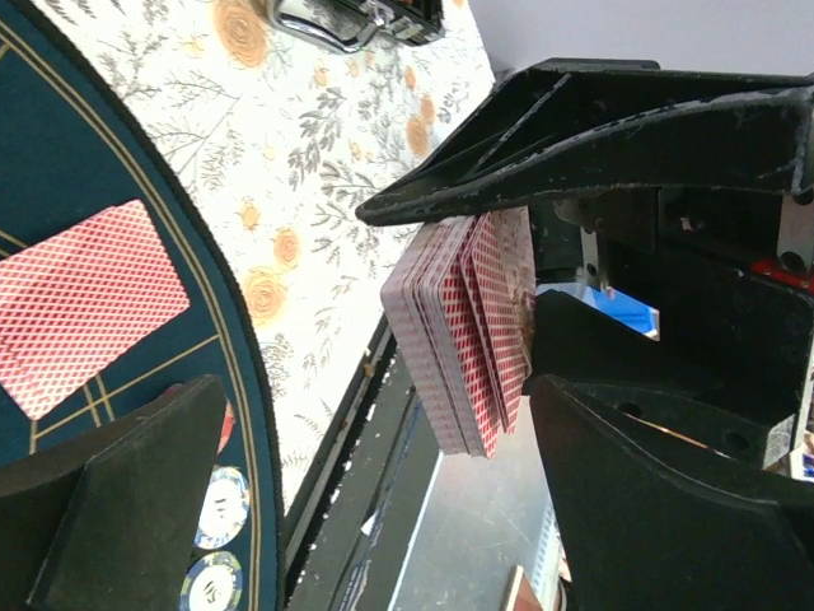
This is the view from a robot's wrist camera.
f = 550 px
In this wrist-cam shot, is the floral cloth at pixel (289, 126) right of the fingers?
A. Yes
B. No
B
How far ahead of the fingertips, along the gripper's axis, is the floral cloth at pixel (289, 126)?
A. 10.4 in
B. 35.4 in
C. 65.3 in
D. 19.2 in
A
